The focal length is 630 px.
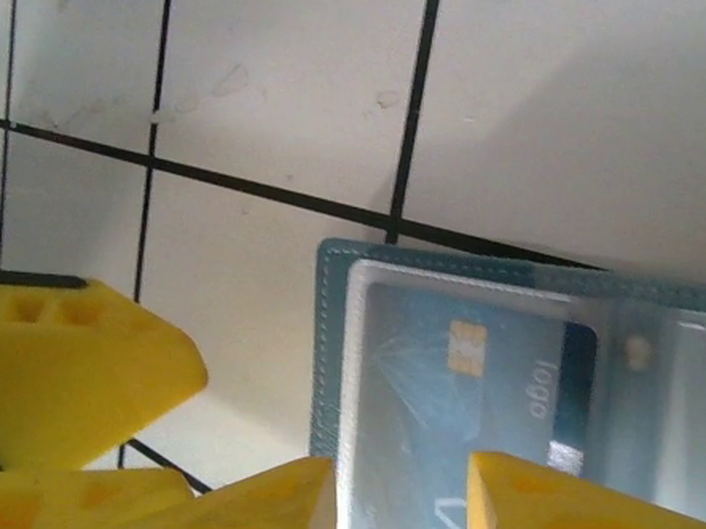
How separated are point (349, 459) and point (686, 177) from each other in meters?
0.101

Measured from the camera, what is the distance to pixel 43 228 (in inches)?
10.13

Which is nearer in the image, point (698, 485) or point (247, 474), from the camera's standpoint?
point (698, 485)

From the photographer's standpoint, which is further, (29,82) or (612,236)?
(29,82)

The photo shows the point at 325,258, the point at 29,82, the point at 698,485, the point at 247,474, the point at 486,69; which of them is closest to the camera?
the point at 698,485

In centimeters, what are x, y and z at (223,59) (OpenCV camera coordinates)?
(-3.8, -6.1, 18.9)

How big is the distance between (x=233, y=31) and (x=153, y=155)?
0.171 ft

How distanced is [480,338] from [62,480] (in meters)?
0.083

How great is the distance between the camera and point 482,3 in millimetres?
138

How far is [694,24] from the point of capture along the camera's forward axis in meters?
0.113

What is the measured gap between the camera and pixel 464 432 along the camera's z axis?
0.138 meters

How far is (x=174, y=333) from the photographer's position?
0.490 feet

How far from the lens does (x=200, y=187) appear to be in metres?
0.199

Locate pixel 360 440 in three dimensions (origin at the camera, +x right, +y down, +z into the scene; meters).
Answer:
(0.002, 0.043, 0.156)

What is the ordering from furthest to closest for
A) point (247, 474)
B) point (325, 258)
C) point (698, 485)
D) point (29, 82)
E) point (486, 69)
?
point (29, 82) → point (247, 474) → point (325, 258) → point (486, 69) → point (698, 485)

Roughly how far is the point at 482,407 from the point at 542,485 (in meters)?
0.059

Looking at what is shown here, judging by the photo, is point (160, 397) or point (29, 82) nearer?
point (160, 397)

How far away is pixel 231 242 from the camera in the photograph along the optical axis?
0.630 ft

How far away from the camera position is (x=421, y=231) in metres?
0.151

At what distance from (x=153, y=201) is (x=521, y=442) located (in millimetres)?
144

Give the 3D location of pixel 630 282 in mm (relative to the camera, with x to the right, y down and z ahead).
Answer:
(55, 4, 123)

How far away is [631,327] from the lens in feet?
0.397

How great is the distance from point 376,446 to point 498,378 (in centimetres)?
3.8
